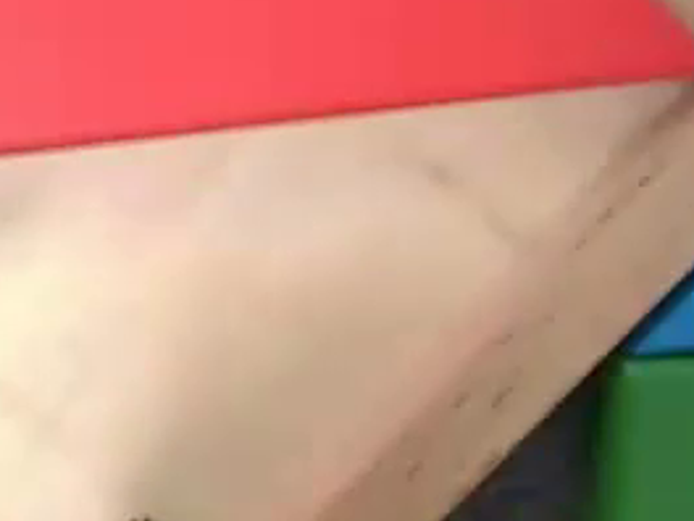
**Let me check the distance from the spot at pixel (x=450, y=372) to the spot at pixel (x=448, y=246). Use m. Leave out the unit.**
0.012

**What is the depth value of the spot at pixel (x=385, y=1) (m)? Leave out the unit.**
0.099

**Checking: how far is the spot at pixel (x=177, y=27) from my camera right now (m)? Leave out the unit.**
0.098

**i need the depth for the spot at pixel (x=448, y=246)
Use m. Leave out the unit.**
0.112

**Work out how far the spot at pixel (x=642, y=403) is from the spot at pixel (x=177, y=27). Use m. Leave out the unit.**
0.054

